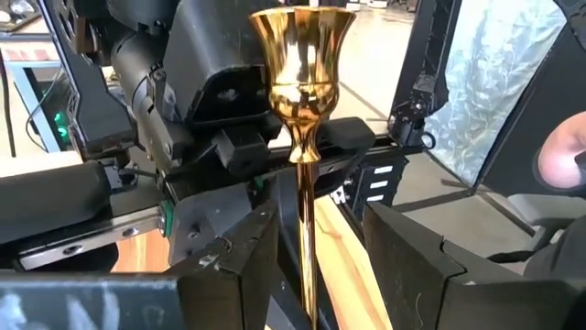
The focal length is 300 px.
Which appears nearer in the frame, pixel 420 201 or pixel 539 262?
pixel 539 262

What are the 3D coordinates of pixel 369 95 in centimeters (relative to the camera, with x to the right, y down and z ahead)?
(85.9, -82.8, 341.6)

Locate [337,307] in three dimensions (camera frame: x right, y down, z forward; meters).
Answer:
(0.055, 0.183, 0.386)

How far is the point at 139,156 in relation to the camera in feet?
1.679

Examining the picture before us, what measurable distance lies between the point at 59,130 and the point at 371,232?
6.221ft

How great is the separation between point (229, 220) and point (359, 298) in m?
0.326

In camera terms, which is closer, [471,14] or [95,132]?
[95,132]

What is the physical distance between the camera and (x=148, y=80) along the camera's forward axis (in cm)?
15.0

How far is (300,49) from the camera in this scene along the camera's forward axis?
9.0 centimetres

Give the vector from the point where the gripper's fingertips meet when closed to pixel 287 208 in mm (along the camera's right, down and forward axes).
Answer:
(-13, 1, 34)

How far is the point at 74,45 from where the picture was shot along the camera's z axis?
0.191 metres

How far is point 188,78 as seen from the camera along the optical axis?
0.369 ft

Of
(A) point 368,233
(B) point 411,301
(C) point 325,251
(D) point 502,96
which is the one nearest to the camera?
(B) point 411,301

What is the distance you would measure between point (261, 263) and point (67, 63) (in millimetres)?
448

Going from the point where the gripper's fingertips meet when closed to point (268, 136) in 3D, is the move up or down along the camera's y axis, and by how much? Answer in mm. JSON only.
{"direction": "up", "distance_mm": 35}

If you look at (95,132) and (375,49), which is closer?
(95,132)

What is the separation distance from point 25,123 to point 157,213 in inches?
69.91

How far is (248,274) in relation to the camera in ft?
0.211

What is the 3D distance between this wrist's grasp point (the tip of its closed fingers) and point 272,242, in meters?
0.027

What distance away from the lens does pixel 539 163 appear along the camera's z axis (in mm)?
618

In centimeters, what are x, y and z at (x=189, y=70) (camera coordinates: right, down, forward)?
(-3.9, -3.6, 11.1)

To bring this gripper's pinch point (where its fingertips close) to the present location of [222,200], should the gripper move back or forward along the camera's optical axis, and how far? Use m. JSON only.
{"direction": "forward", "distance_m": 0.021}

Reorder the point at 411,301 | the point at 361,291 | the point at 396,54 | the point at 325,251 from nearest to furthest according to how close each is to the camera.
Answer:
1. the point at 411,301
2. the point at 361,291
3. the point at 325,251
4. the point at 396,54

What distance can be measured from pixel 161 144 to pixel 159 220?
0.034m

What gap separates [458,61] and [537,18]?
0.556m

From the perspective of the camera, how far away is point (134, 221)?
122 millimetres

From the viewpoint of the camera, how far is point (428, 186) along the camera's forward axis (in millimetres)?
2143
